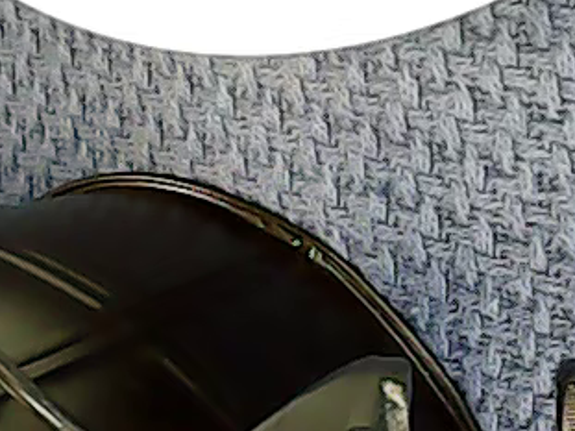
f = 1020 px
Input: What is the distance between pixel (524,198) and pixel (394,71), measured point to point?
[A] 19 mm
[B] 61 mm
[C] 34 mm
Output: C
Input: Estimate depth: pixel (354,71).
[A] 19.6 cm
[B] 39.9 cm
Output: A
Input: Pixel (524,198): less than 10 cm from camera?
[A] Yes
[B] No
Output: B
